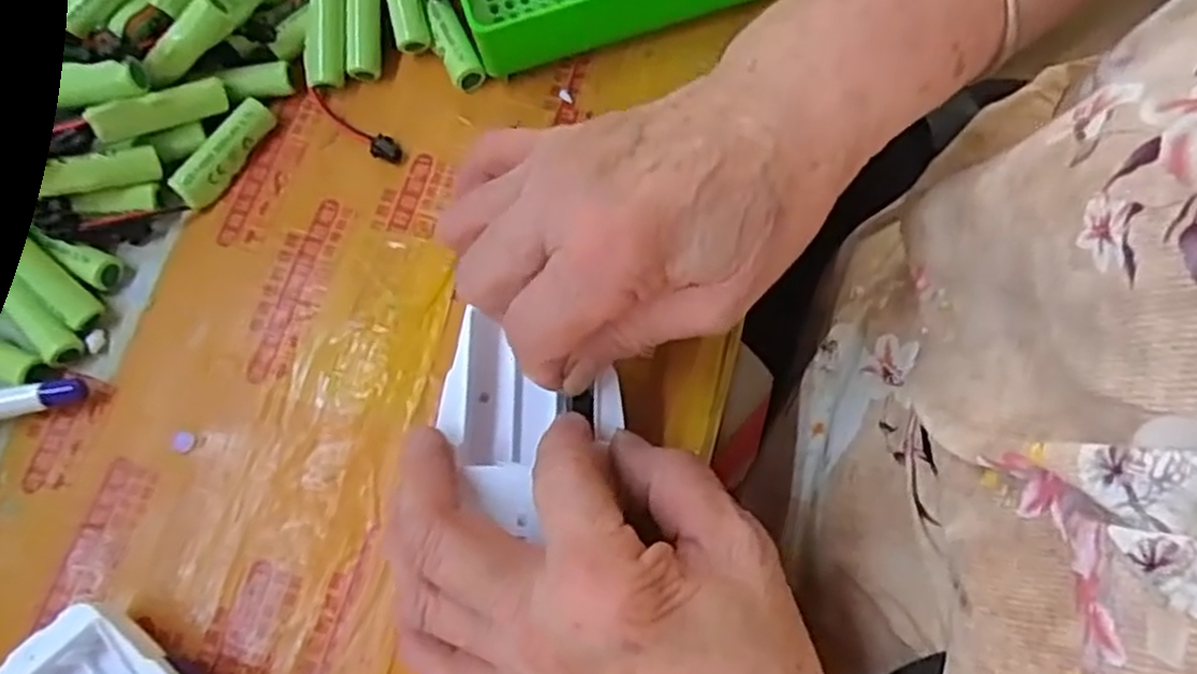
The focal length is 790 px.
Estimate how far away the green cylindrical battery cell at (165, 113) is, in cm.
31.5
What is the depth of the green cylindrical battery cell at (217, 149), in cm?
32.8
